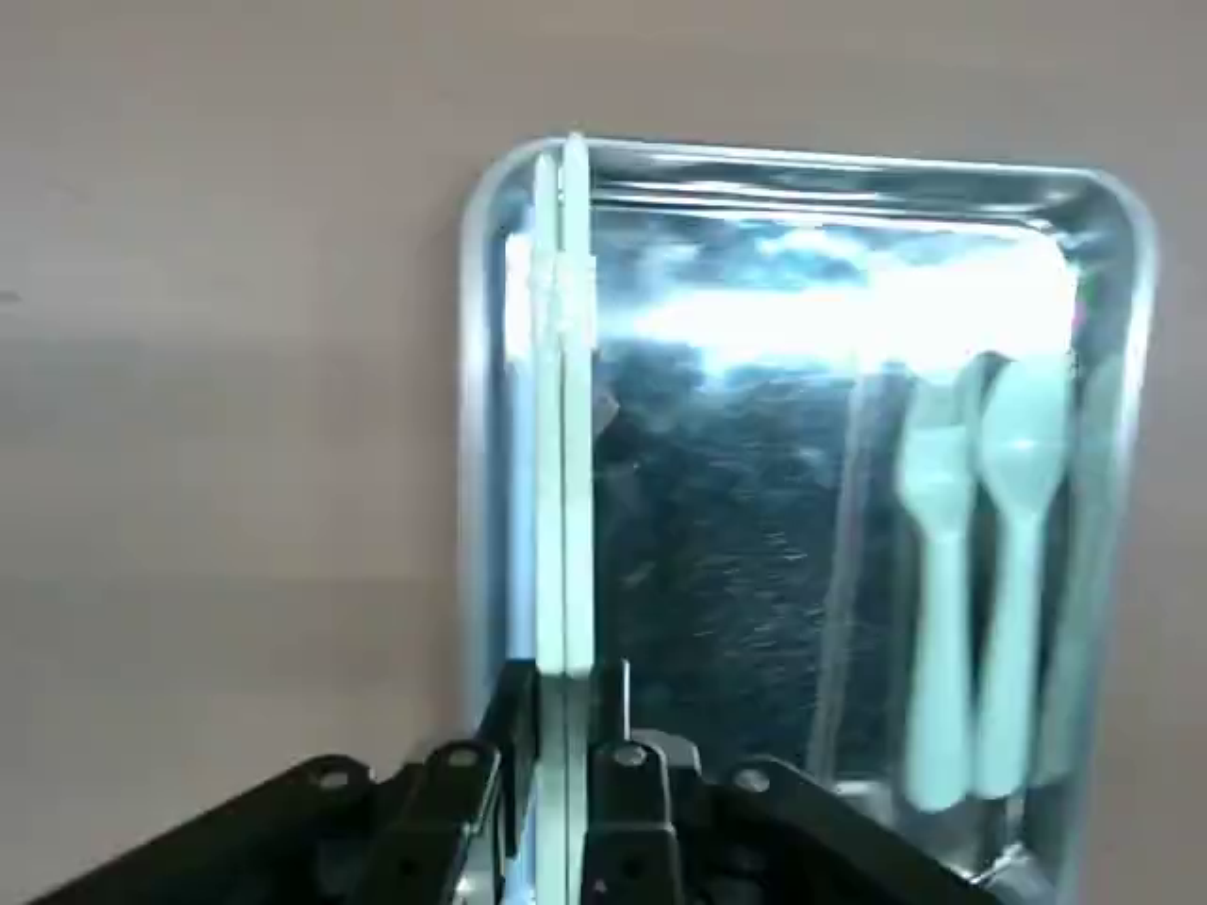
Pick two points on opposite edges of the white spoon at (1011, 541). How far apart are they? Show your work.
Actual size ~ 15.8 cm
Opposite edges: (981, 794), (1033, 356)
Apparent size = sqrt((1033 - 981)**2 + (794 - 356)**2) = 441 px
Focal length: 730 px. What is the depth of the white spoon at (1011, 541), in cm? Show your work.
Depth = focal length * actual size / apparent size = 730 * 15.8 / 441 = 26.2 cm
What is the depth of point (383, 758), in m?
0.24
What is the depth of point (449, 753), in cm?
10.9
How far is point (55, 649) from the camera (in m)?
0.23
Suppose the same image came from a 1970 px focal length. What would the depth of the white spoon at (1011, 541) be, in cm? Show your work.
Depth = focal length * actual size / apparent size = 1970 * 15.8 / 441 = 70.6 cm
